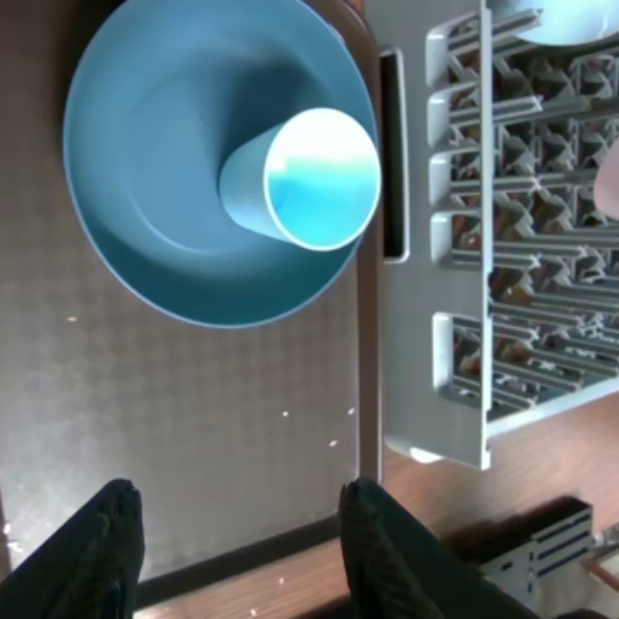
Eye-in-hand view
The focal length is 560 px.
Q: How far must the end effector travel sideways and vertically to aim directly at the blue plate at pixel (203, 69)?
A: 0.021 metres to the left / 0.054 metres up
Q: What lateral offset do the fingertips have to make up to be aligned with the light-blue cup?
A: 0.042 metres to the right
